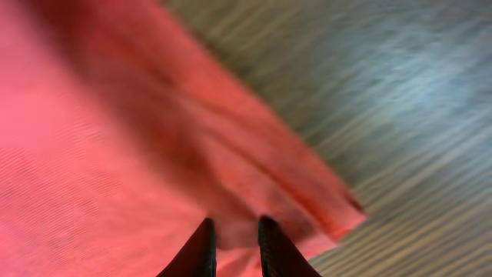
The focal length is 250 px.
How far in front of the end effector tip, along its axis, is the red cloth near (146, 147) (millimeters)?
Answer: 6mm
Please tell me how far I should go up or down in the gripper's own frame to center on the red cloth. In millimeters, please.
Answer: Up 31mm
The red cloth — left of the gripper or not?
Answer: Yes
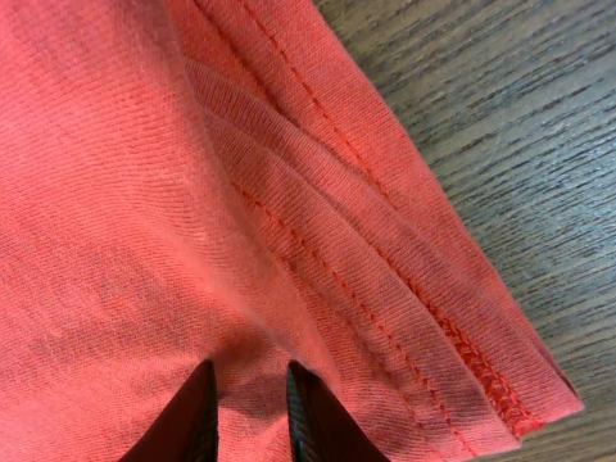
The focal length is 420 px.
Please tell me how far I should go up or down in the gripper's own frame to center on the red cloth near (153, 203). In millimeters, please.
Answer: Up 43mm
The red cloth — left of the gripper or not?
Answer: Yes
